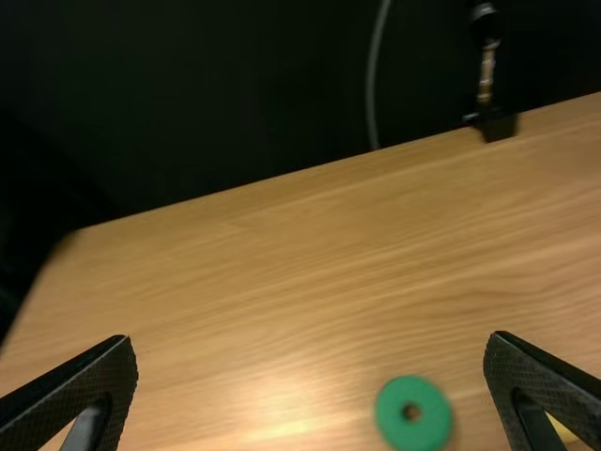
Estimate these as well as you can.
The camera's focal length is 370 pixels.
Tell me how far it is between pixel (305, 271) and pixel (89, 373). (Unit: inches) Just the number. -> 14
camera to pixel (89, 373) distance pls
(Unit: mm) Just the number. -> 67
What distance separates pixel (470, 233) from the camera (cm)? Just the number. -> 40
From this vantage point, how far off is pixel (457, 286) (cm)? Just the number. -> 36
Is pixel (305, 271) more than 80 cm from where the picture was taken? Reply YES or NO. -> NO
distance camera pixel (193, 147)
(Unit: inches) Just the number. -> 24
